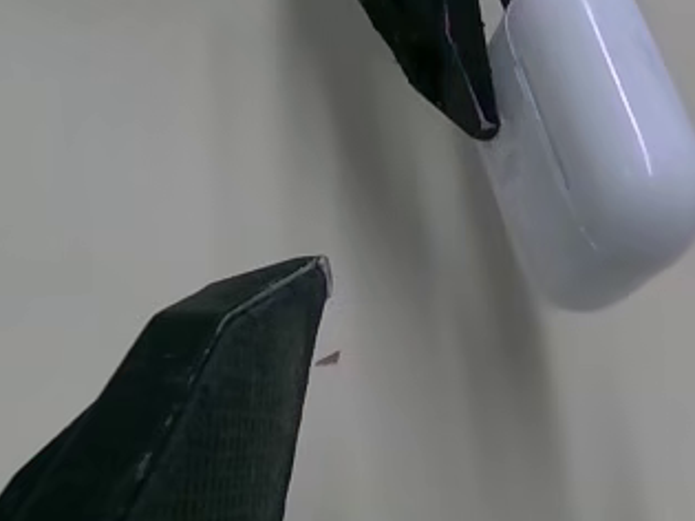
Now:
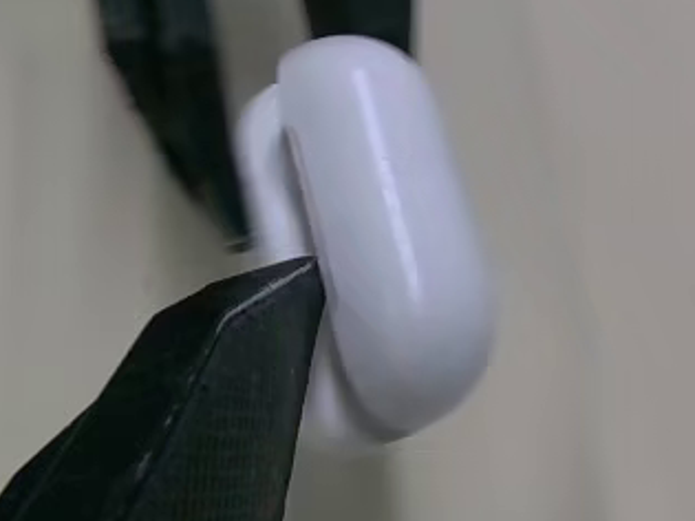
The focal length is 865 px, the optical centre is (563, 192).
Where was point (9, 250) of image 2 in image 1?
[226, 195]
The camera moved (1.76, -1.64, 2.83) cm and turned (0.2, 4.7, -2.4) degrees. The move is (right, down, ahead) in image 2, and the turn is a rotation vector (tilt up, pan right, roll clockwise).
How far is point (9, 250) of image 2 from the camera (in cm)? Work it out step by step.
Match in image 1: (226, 195)
Lens distortion: too large to triangulate
Depth: about 19.9 cm
